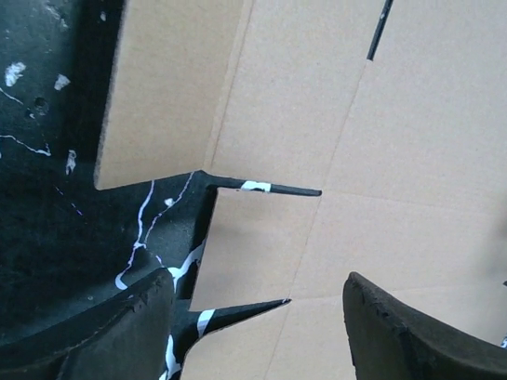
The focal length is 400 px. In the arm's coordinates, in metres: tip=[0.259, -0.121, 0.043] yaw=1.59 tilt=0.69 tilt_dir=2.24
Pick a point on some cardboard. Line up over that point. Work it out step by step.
Cardboard: at (430, 132)
Spot straight below the gripper: (221, 243)
Error right in the image ≈ 0.125 m
Error up in the image ≈ 0.031 m
Image right, in the arm's axes = (cos(yaw), sin(yaw)) = (cos(1.59), sin(1.59)) = (-0.019, 1.000)
Image up, in the arm's axes = (-sin(yaw), cos(yaw)) = (-1.000, -0.019)
Move = error right · image right + error up · image up = 0.125 · (-0.019, 1.000) + 0.031 · (-1.000, -0.019) = (-0.033, 0.124) m
Target = tip + move = (0.259, -0.121) + (-0.033, 0.124) = (0.226, 0.003) m
Distance to move = √((-0.033)² + 0.124²) = 0.128 m
Lined up already (within 0.02 m)? 0.128 ≥ 0.02, so no
